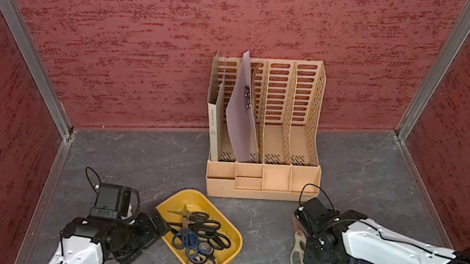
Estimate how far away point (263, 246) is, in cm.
96.5
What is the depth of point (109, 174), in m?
1.113
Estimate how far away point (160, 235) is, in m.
0.763
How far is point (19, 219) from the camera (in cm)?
100.5
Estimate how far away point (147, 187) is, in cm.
108.2
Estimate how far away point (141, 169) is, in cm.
112.8
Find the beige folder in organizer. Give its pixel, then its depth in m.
(214, 141), 0.962 m
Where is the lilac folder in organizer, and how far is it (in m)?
(244, 142), 1.099 m
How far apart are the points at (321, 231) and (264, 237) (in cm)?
32.5
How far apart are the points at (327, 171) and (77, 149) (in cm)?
82.5
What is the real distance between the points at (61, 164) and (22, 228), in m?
0.247
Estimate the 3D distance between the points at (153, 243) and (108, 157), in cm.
49.8
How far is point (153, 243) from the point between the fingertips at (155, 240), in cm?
9.6
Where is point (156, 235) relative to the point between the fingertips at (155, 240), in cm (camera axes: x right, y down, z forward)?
2.1, -3.4, -9.7
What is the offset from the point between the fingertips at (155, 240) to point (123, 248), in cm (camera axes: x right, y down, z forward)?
-3.8, -1.6, -14.2
